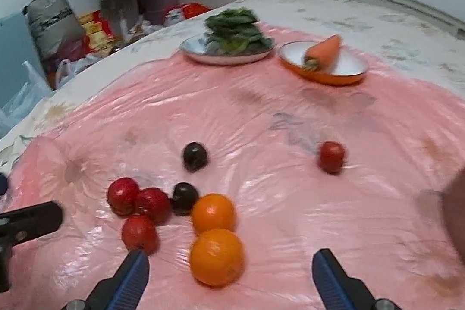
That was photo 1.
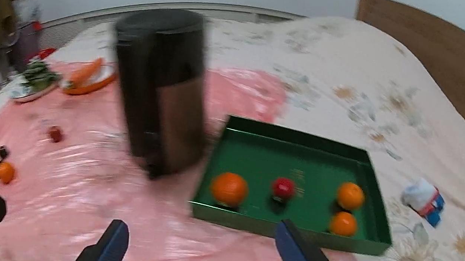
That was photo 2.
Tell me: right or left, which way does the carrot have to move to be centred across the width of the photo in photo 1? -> left
